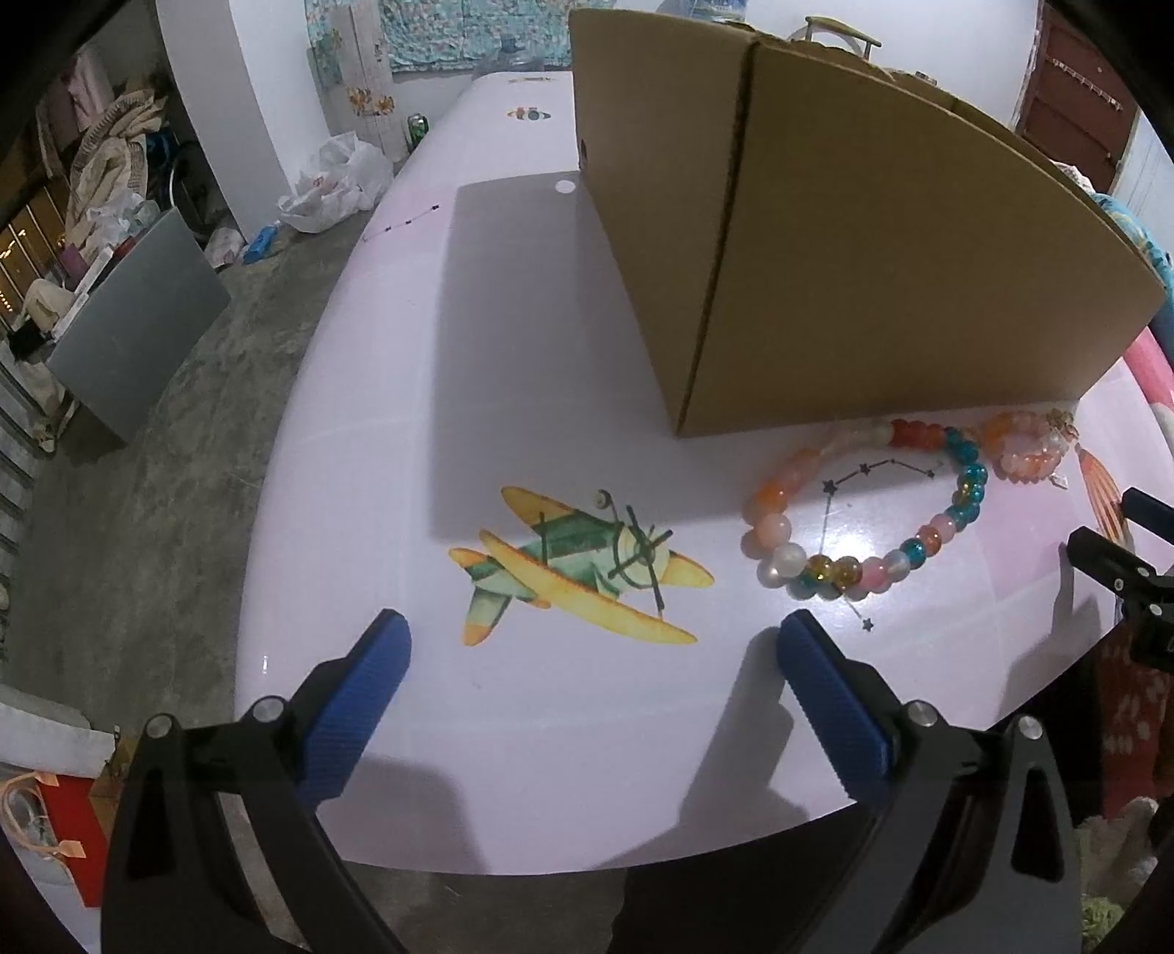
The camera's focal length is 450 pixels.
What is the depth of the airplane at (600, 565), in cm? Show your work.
Physical size ~ 7.0 cm
Endpoints: (460, 566), (700, 565)
Size in pixels = sqrt((700 - 460)**2 + (566 - 565)**2) = 240 px
Distance = focal length * physical size / size in pixels = 450 * 7.0 / 240 = 13.1 cm
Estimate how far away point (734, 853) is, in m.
0.090
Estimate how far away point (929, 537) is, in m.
0.124
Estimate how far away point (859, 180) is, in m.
0.060
